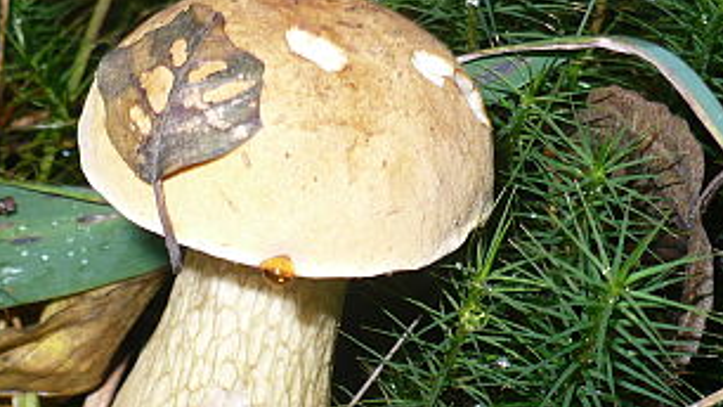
Query: Of point (1, 311) and the mushroom cap at (317, 143), which one is farther from the camera?
[A] point (1, 311)
[B] the mushroom cap at (317, 143)
Result: A
Query: Tell me the distance between the camera and the tylopilus felleus mushroom at (251, 292).
[A] 0.72 m
[B] 1.56 m
[C] 3.39 m
[D] 0.33 m
Result: D
Query: Estimate depth: point (584, 199).
[A] 1.54 m
[B] 0.16 m
[C] 0.33 m
[D] 0.72 m
Result: C
Query: what depth is point (447, 207) at
[A] 1.05 m
[B] 0.57 m
[C] 1.93 m
[D] 0.31 m
Result: D
Query: Checking: how far is point (594, 88) from my camera right now?
[A] 0.35 m
[B] 0.17 m
Result: A
Query: If you measured straight from the tylopilus felleus mushroom at (251, 292) to the mushroom cap at (317, 143) with a ruler, what would you get?
[A] 0.07 m
[B] 0.05 m
Result: B
